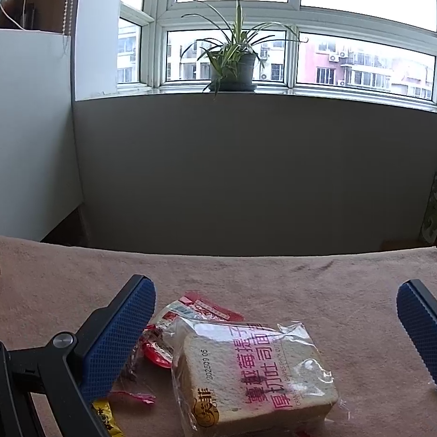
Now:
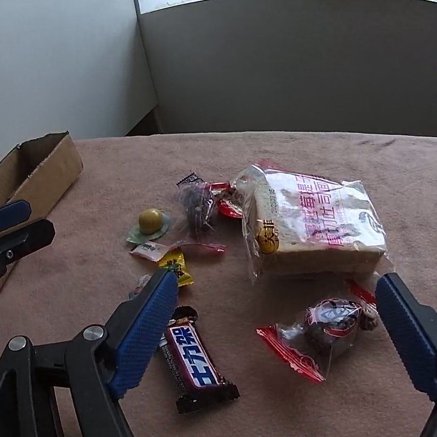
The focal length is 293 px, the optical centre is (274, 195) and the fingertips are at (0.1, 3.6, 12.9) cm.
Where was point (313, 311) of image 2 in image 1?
out of view
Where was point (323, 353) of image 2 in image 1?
out of view
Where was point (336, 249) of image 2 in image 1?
[283, 410]
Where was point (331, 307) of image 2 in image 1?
out of view
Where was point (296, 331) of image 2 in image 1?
out of view
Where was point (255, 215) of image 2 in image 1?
[188, 379]
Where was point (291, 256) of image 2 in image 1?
[233, 424]
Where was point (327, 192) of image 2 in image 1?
[267, 345]
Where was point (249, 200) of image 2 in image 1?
[179, 356]
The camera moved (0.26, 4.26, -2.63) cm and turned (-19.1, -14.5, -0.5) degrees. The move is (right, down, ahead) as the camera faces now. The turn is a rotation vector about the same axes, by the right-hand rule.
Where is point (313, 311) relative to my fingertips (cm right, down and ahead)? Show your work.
In image 1: out of view, so can't triangulate
Depth ≈ 18.3 cm
Right of the camera ≈ 2.6 cm
Down from the camera ≈ 7.7 cm
Offset = (right, down, depth) - fingertips = (2.6, 7.7, 18.3) - (0.1, 3.6, 12.9) = (2.5, 4.1, 5.4) cm
Between the fingers? no
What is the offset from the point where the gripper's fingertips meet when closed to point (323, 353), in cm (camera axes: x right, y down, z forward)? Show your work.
In image 1: out of view, so can't triangulate
Depth ≈ 16.2 cm
Right of the camera ≈ 3.1 cm
Down from the camera ≈ 9.9 cm
Offset = (right, down, depth) - fingertips = (3.1, 9.9, 16.2) - (0.1, 3.6, 12.9) = (3.0, 6.3, 3.3) cm
Between the fingers? no
